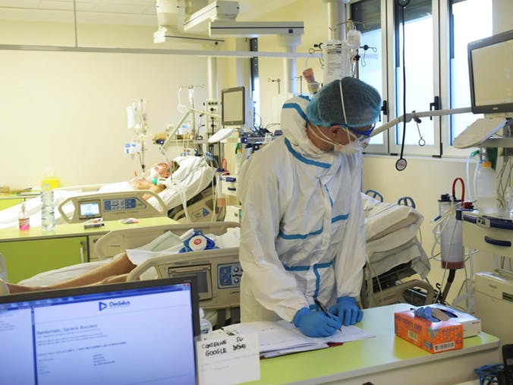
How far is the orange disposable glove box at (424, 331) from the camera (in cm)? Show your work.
Edges: (394, 324), (463, 342)
Actual size ≈ 20.2 cm
Size in the image = sqrt((463 - 394)^2 + (342 - 324)^2) = 71 px
Focal length ≈ 580 px
Distance = focal length * actual size / size in the image = 580 * 20.2 / 71 = 165.0 cm
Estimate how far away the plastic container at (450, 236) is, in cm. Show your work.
Edges: (449, 194), (453, 269)
Actual size ≈ 35.3 cm
Size in the image = sqrt((453 - 449)^2 + (269 - 194)^2) = 75 px
Distance = focal length * actual size / size in the image = 580 * 35.3 / 75 = 273.0 cm
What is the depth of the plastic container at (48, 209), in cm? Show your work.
Edges: (47, 182), (48, 230)
Actual size ≈ 32.0 cm
Size in the image = sqrt((48 - 47)^2 + (230 - 182)^2) = 48 px
Distance = focal length * actual size / size in the image = 580 * 32.0 / 48 = 386.7 cm
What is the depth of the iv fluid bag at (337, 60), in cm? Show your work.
Edges: (337, 40), (337, 79)
Actual size ≈ 16.8 cm
Size in the image = 79 - 40 = 39 px
Distance = focal length * actual size / size in the image = 580 * 16.8 / 39 = 249.8 cm
